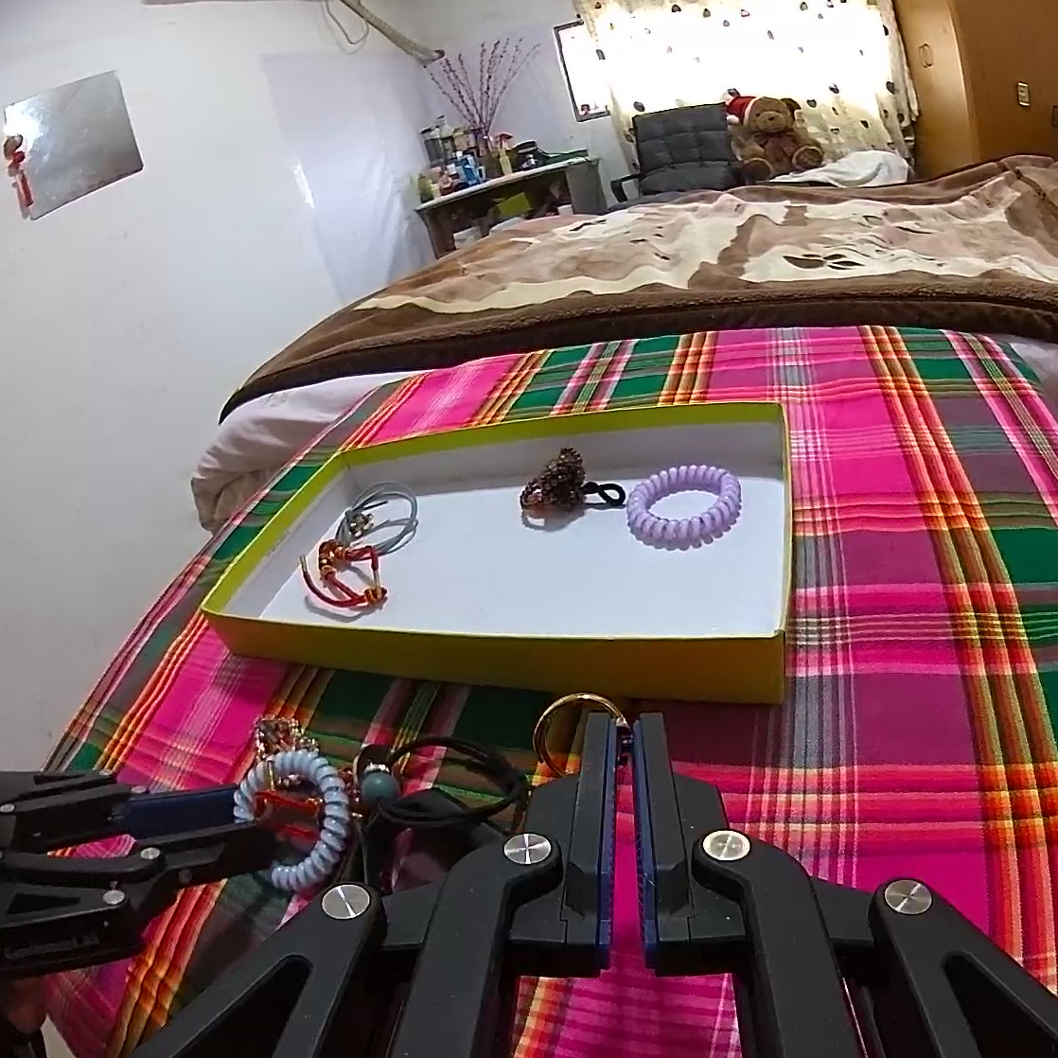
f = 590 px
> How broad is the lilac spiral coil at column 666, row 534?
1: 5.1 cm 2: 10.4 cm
1
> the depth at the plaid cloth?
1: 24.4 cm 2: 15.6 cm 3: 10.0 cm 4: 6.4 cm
2
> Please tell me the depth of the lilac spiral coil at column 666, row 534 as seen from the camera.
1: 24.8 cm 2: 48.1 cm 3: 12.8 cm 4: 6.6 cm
1
